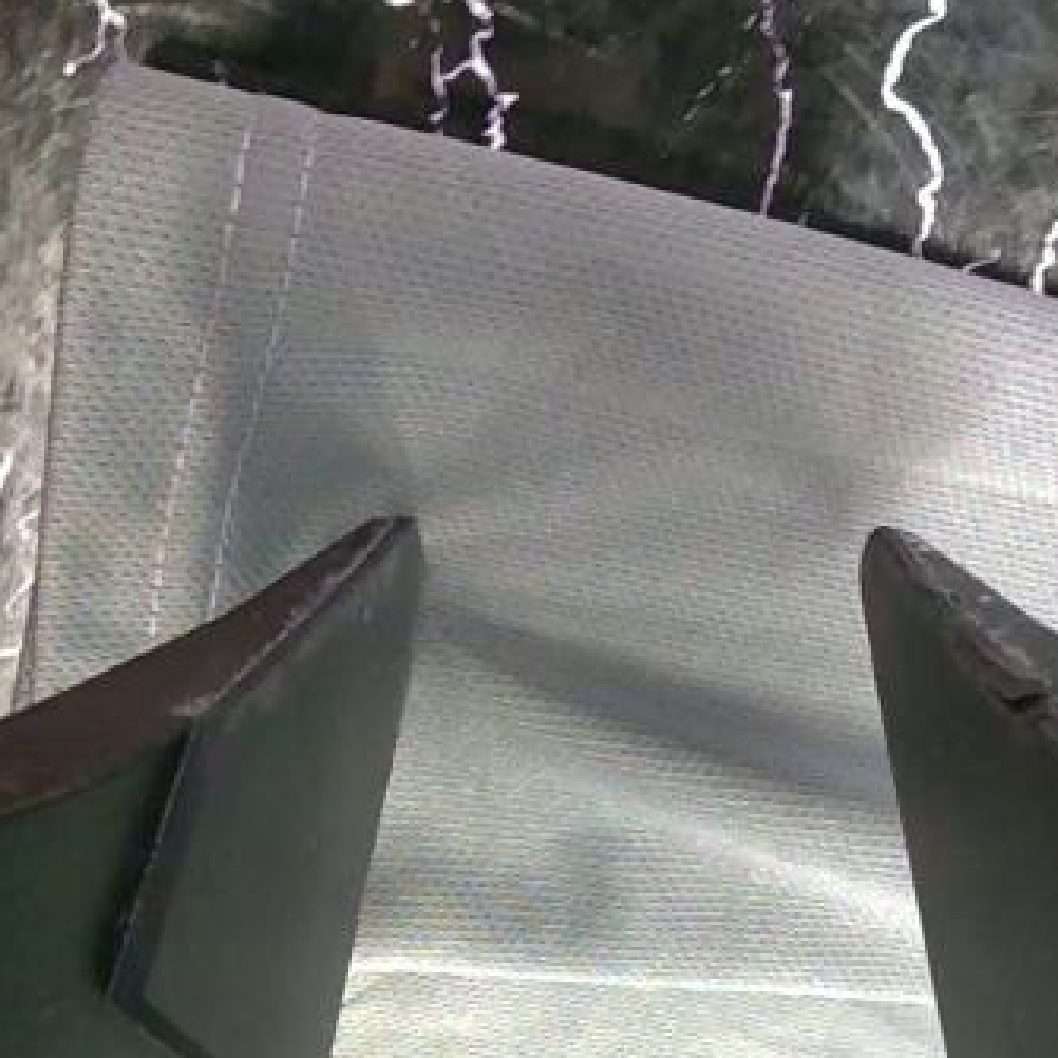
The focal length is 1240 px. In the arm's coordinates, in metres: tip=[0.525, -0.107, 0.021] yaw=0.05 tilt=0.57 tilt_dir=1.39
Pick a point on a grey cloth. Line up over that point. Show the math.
Grey cloth: pixel (650, 410)
Going straight down, the gripper lands at: (631, 547)
Gap right in the picture ≈ 0.002 m
Gap up in the picture ≈ 0.018 m
Picture right, in the arm's axes = (cos(yaw), sin(yaw)) = (cos(0.05), sin(0.05)) = (0.999, 0.050)
Picture up, in the arm's axes = (-sin(yaw), cos(yaw)) = (-0.050, 0.999)
Move = gap right × picture right + gap up × picture up = 0.002 × (0.999, 0.050) + 0.018 × (-0.050, 0.999) = (0.001, 0.018) m
Goal = tip + move = (0.525, -0.107) + (0.001, 0.018) = (0.526, -0.089) m
Distance to move = √(0.001² + 0.018²) = 0.018 m
Lined up already (within 0.02 m)? 0.018 < 0.02, so yes
